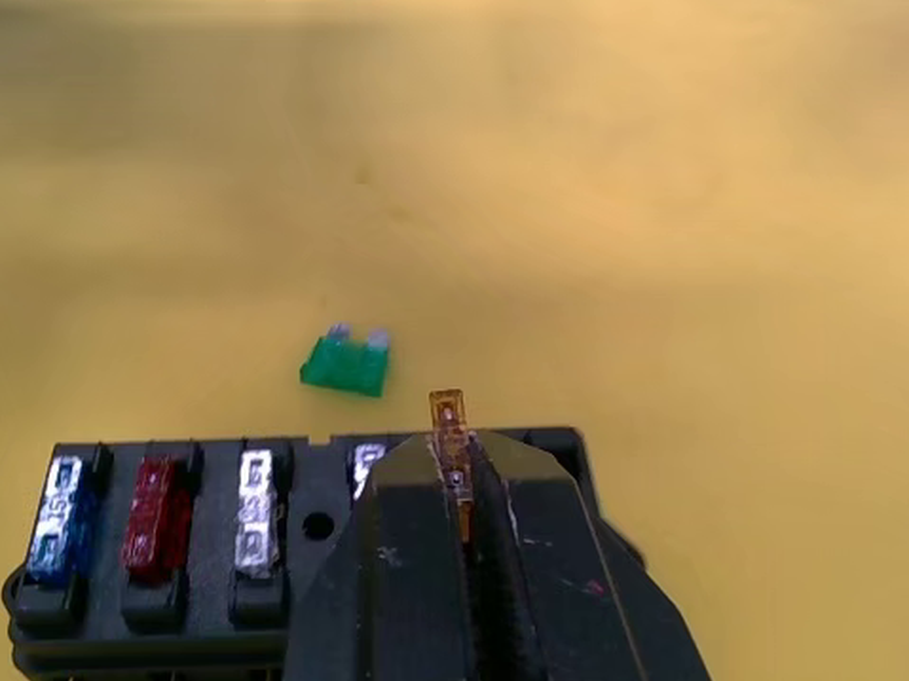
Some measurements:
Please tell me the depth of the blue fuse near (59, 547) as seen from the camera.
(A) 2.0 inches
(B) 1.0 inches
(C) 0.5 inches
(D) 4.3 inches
(D) 4.3 inches
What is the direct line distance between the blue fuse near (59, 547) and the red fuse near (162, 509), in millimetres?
16 millimetres
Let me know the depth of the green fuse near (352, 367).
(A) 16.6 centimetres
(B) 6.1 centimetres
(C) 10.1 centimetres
(A) 16.6 centimetres
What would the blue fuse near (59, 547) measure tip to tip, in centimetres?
2.1 centimetres
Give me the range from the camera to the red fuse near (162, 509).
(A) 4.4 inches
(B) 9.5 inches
(A) 4.4 inches
